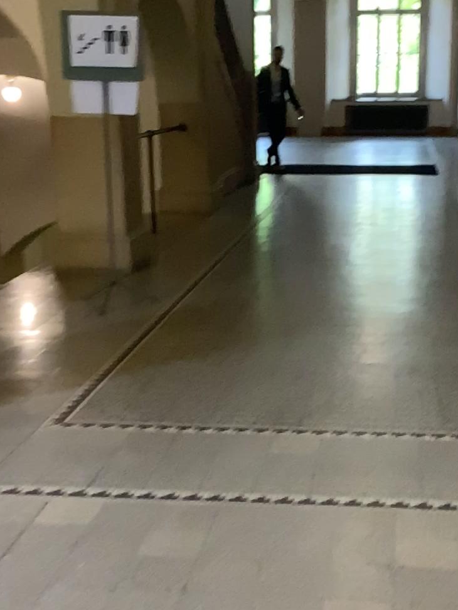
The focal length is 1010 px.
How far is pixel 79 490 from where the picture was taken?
3683mm

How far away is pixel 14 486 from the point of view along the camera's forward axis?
12.3 ft

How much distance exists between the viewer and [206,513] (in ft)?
11.4

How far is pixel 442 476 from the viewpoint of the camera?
12.2 ft

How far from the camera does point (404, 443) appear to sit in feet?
13.4

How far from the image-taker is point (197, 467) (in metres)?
3.88

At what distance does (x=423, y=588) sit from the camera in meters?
2.88

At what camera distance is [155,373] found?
16.5 feet
